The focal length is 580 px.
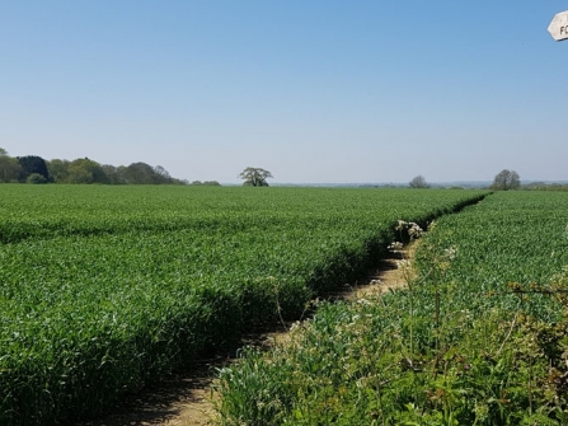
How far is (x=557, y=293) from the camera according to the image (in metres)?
3.93

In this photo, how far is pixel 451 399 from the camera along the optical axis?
338 cm

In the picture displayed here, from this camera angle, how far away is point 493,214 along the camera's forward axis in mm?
28521

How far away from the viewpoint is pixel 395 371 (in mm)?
4210

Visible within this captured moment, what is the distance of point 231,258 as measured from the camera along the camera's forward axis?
12366 millimetres

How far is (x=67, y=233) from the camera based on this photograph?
19970 millimetres

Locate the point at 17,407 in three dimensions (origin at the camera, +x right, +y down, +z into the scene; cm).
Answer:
(-238, 175, 533)

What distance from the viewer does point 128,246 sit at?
49.1ft

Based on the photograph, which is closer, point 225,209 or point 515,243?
point 515,243

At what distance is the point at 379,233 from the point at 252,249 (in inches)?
221

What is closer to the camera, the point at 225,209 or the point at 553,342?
the point at 553,342

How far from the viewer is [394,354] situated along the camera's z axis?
13.7 feet

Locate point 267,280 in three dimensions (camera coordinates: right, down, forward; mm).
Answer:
(-261, 1121, 9630)

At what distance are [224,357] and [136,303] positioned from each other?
152cm

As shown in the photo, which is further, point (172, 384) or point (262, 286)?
point (262, 286)

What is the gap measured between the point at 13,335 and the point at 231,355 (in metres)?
3.31

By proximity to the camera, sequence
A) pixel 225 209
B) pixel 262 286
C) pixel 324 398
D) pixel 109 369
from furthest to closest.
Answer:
pixel 225 209 → pixel 262 286 → pixel 109 369 → pixel 324 398

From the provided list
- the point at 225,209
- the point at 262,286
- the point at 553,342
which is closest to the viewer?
the point at 553,342

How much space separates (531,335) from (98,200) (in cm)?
3834

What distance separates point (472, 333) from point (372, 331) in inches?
39.4

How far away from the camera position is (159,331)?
7105 mm

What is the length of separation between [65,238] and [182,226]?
592 centimetres

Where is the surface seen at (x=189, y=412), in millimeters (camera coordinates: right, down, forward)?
(-1019, 2185, 6375)
